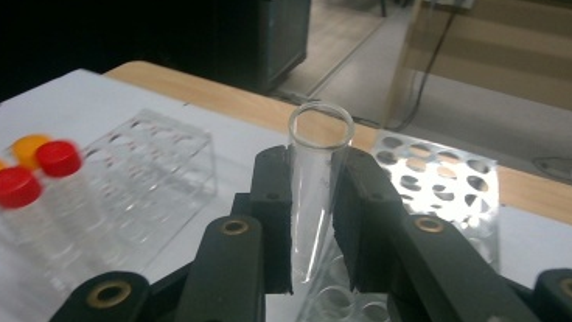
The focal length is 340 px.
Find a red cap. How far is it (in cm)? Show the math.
Location: (14, 185)
Opposite edges: (4, 168), (23, 206)
Apparent size = √((23 − 4)² + (206 − 168)²) = 42 px
Physical size ≈ 2.1 cm
Distance from the camera = focal length × physical size / apparent size = 340 × 2.1 / 42 = 17.0 cm
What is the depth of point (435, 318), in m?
0.054
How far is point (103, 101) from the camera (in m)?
0.450
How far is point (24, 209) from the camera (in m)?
0.165
